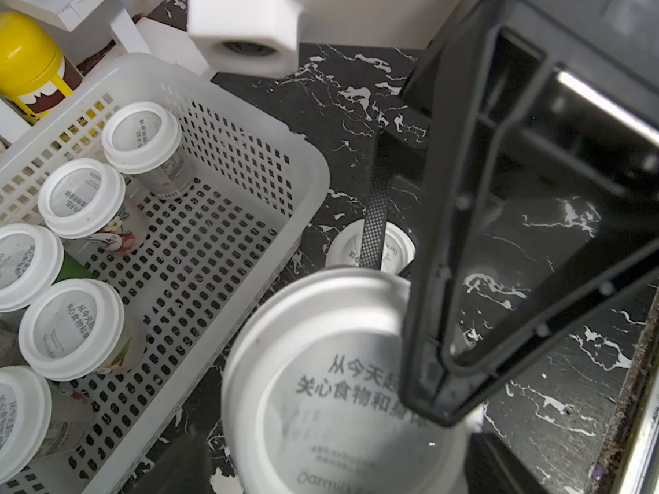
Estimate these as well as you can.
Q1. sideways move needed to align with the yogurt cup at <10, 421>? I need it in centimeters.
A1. Roughly 22.5 centimeters left for the yogurt cup at <10, 421>.

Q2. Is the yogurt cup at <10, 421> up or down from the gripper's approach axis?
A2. In the tool frame, the vertical direction toward the yogurt cup at <10, 421> is down.

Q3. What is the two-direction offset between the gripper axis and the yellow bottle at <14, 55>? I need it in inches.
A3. Aligning the claw with the yellow bottle at <14, 55> in the gripper's frame takes 11.8 inches left and 2.5 inches up.

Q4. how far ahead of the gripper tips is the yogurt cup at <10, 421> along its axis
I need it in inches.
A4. About 4.8 inches.

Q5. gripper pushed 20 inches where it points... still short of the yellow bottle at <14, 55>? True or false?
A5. False.

